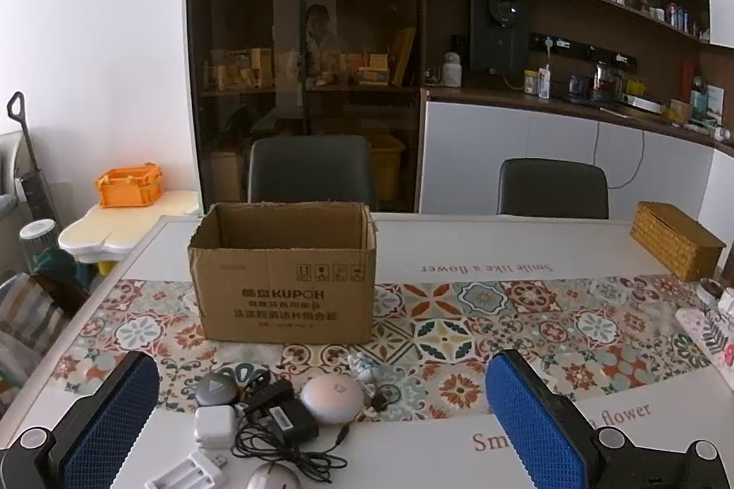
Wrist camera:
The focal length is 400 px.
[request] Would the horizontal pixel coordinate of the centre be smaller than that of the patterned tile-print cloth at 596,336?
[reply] yes
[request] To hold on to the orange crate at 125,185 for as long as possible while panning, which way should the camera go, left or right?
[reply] left
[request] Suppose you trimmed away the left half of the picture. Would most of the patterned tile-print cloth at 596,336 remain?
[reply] yes
